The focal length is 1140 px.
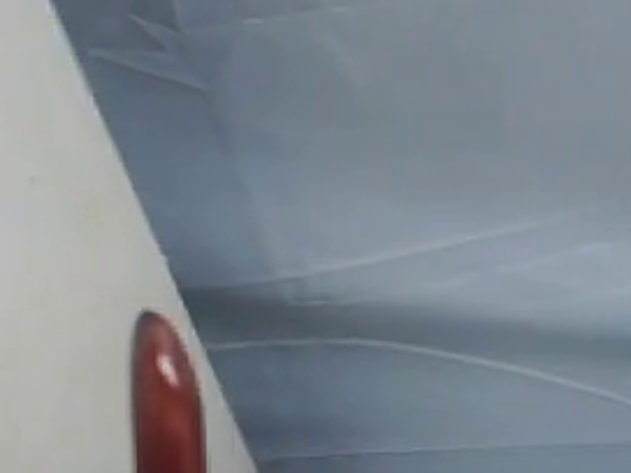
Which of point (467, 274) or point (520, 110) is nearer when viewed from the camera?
point (520, 110)

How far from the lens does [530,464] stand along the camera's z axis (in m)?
0.948

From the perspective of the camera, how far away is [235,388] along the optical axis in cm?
86.4

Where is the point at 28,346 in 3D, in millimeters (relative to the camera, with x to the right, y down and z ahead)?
(-89, 35, 349)

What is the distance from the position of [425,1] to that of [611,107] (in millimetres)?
125

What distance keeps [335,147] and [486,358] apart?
251 millimetres

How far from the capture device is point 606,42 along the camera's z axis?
0.574 m

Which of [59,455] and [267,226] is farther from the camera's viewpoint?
[267,226]

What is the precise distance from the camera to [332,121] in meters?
0.617

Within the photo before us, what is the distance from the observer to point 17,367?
336mm

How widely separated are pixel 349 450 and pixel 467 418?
0.107m

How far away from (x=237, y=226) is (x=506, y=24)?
0.211m

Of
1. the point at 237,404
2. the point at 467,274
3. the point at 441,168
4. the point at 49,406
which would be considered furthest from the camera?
the point at 237,404

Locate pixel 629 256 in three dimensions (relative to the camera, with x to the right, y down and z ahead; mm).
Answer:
(186, 12, 718)

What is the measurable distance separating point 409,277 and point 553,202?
10.7 centimetres

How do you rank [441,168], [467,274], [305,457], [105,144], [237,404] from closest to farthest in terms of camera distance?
[105,144]
[441,168]
[467,274]
[237,404]
[305,457]

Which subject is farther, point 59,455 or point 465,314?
point 465,314

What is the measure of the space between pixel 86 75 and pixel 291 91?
0.350ft

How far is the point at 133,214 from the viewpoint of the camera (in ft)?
1.613

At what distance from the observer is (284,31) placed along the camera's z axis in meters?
0.563

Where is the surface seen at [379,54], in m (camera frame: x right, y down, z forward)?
(0.031, -0.090, 0.578)

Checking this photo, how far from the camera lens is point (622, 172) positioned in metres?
0.655

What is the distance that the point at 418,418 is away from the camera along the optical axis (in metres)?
0.894
